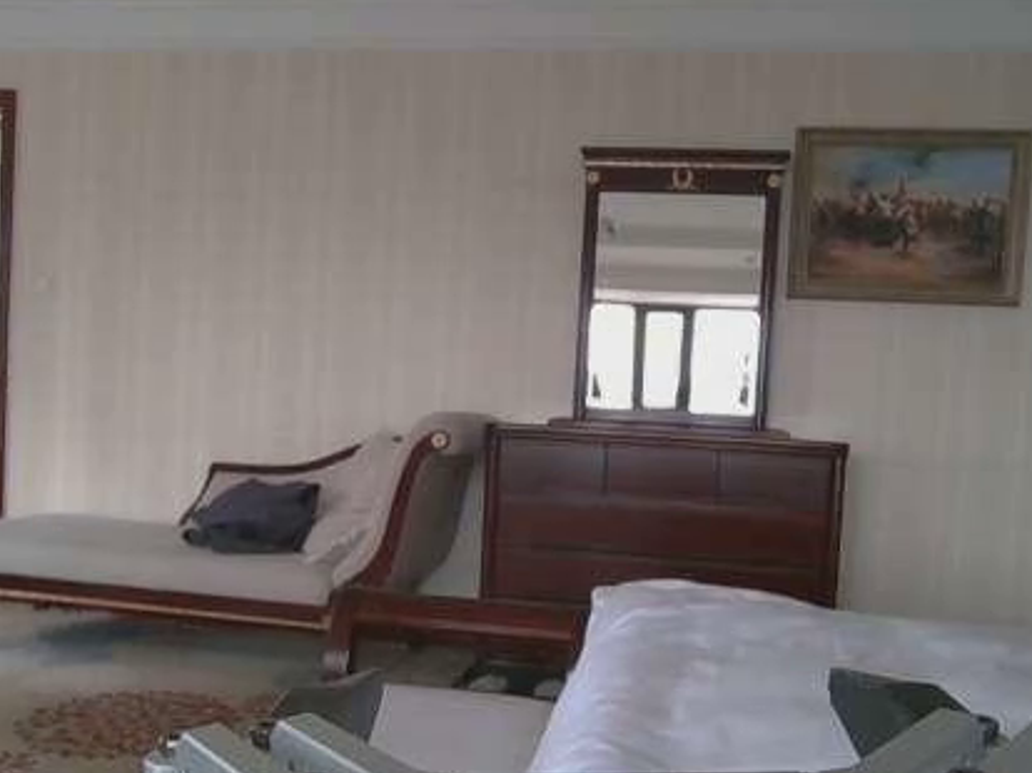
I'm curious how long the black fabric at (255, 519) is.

44.8cm

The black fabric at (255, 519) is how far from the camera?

330.2cm

